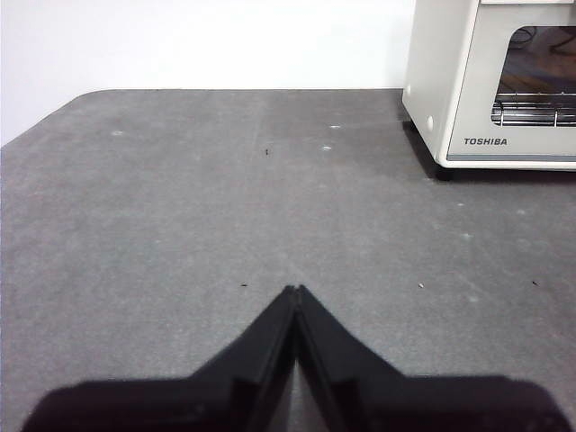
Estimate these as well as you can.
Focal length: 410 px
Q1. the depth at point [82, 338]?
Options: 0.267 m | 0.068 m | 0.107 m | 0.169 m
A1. 0.267 m

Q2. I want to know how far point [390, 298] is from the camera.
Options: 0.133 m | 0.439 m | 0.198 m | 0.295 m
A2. 0.295 m

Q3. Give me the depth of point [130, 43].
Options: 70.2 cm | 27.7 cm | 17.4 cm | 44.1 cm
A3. 70.2 cm

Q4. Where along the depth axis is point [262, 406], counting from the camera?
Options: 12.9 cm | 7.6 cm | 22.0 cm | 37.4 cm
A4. 7.6 cm

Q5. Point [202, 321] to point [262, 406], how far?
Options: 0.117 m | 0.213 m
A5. 0.213 m

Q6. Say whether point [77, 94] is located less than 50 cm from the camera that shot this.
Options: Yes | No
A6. No

